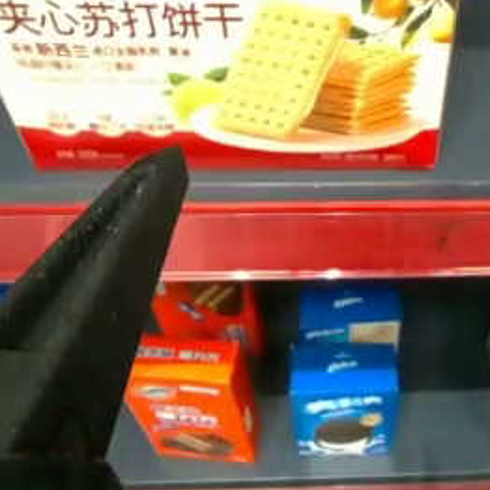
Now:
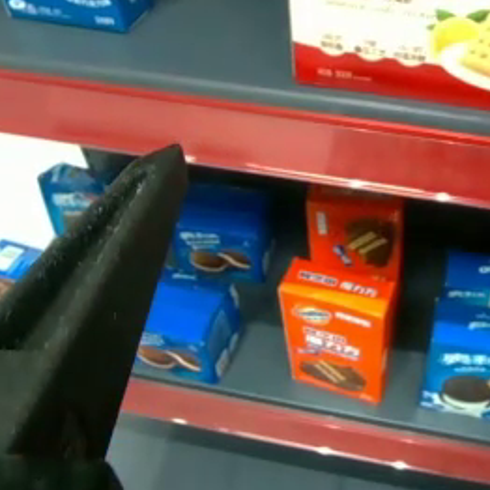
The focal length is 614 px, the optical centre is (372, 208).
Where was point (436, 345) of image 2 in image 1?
[297, 396]
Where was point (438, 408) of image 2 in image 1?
[318, 454]
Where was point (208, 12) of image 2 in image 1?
out of view
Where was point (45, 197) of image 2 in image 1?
out of view
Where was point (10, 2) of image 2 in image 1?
out of view
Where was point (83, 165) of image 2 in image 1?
out of view
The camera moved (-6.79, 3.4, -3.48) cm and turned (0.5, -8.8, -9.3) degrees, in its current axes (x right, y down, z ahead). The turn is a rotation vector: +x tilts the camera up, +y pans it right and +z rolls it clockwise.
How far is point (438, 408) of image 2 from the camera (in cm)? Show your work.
Match in image 1: (318, 454)
Lens distortion: small
With the camera's turn undone = (318, 454) rotated by (-0.5, 8.8, 9.3) degrees = (373, 454)
Disparity in x = 373 - 438 = -65 px
Pixels from centre = 373 - 372 = 1 px
Depth = (focal length × move right - pixels from centre × move ahead) / disparity = (614 × (-6.79) - 1 × (-3.48)) / (-65) = (-4169.06 - (-3.48)) / (-65) = -4165.58 / (-65) = 64.1 cm
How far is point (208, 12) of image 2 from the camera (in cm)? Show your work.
Match in image 1: out of view, so can't triangulate
Estimated depth ≈ 40.7 cm
